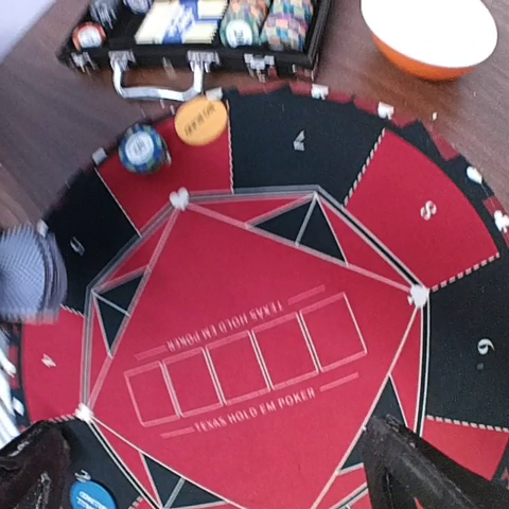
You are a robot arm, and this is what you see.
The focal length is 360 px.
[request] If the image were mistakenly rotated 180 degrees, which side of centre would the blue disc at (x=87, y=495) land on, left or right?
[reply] right
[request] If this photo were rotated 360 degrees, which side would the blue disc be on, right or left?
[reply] left
